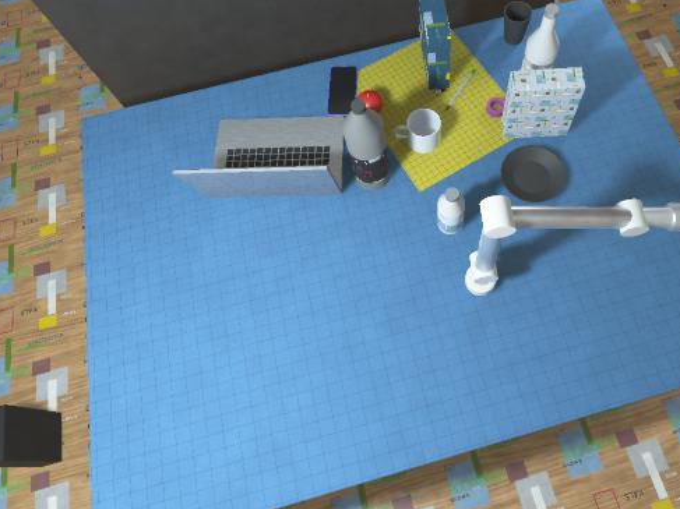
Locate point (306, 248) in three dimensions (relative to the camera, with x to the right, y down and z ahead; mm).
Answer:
(-75, -16, 1402)

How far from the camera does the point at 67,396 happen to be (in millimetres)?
2109

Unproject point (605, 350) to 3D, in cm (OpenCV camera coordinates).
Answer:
(57.2, 20.8, 121.7)

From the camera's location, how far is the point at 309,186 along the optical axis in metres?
1.361

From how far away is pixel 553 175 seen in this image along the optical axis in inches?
53.44

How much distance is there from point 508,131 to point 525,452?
1025 mm

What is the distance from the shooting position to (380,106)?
145.6cm

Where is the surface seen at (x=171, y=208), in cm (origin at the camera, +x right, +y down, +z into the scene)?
(-41.2, -11.8, 149.3)

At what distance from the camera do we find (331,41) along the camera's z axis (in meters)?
1.857

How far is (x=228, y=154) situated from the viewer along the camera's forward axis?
4.946 feet

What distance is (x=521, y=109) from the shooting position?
1292 millimetres

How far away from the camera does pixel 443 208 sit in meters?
1.249

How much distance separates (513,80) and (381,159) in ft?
1.136

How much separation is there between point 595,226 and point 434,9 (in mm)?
673

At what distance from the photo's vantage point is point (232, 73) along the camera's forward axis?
191.8 centimetres

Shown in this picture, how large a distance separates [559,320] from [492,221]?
44.4cm

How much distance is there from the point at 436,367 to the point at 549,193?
492mm
